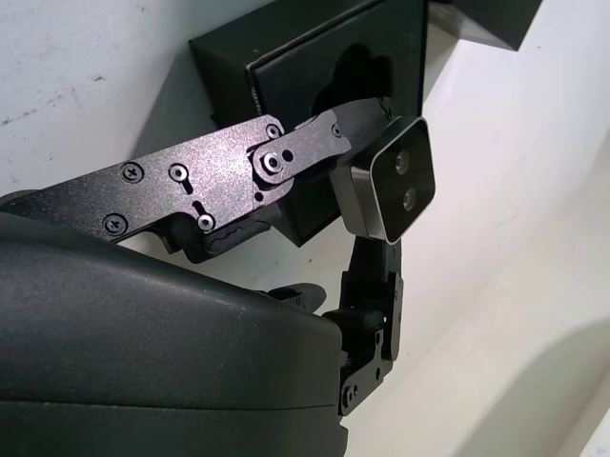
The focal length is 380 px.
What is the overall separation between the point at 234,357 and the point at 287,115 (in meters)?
0.087

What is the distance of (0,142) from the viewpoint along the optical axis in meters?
0.112

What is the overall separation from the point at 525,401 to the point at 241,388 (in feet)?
3.271

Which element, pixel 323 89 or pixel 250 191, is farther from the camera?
pixel 323 89

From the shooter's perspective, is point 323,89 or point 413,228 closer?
point 323,89

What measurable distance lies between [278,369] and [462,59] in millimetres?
253

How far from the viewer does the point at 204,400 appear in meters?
0.062

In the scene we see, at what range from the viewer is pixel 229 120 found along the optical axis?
145 mm

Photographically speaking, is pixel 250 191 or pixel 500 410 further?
pixel 500 410

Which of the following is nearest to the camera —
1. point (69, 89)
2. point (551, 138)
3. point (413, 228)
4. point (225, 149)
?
point (225, 149)

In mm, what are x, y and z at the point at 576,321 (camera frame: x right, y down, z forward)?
(620, 217, 874)

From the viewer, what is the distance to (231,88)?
12.5cm

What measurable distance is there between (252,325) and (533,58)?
368mm

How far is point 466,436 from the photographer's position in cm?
82.2

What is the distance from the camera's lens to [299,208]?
0.515ft

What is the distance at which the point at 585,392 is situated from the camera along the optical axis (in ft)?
2.659

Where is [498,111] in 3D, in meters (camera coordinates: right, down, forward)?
(0.168, -0.106, 0.335)

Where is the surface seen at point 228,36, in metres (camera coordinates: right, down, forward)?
(-0.029, -0.066, 0.127)

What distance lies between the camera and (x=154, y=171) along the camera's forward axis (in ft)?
0.247

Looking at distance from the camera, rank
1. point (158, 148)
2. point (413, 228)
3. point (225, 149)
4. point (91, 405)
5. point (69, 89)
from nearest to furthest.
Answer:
point (91, 405)
point (225, 149)
point (69, 89)
point (158, 148)
point (413, 228)

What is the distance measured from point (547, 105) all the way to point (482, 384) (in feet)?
2.245

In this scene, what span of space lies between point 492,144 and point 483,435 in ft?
2.410

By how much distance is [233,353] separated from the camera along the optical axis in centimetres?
6.6
